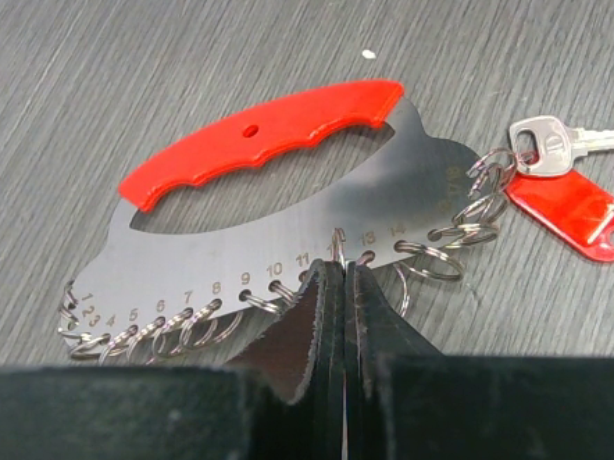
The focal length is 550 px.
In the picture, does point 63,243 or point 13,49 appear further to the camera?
point 13,49

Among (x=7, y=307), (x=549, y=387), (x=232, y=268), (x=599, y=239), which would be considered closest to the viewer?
(x=549, y=387)

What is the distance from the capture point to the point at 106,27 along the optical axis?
9.99 inches

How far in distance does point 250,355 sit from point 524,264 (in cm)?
12.1

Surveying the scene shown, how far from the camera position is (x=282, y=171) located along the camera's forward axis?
210 millimetres

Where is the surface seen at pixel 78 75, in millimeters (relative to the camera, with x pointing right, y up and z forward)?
(-102, 69, 251)

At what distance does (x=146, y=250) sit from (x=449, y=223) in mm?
114

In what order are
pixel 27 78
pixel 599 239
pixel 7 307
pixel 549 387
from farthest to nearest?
pixel 27 78
pixel 7 307
pixel 599 239
pixel 549 387

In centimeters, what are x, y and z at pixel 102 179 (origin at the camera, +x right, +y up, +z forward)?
(-8.4, 2.1, 23.3)

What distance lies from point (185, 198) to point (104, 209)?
3.6 cm

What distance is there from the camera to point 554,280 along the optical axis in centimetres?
17.2

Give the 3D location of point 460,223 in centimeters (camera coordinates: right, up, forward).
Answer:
(4.9, 0.2, 17.1)

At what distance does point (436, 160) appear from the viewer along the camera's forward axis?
0.596ft

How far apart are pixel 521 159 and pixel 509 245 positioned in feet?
0.100

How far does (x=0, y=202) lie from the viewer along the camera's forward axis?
0.245 metres

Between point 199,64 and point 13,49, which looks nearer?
point 199,64

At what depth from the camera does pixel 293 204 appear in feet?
0.672

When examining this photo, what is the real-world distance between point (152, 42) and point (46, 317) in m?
0.123

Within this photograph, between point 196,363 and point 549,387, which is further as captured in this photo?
point 196,363

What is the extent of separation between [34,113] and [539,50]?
0.711ft

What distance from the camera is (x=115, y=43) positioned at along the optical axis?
24.9 centimetres

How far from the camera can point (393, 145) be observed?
19.0 cm

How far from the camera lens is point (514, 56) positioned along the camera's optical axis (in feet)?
0.638
